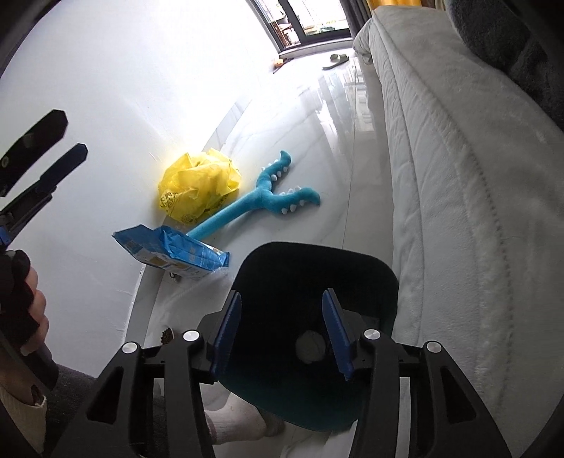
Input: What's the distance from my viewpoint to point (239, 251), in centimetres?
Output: It's roughly 69.4 centimetres from the lens.
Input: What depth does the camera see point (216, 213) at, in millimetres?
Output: That's 730 millimetres.
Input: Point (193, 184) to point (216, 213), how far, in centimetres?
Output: My estimate is 15.7 centimetres.
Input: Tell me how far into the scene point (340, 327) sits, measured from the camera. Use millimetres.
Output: Maybe 85 millimetres.
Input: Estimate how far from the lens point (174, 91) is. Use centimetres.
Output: 75.6 centimetres or so.
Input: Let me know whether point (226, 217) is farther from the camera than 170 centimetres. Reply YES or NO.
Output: NO
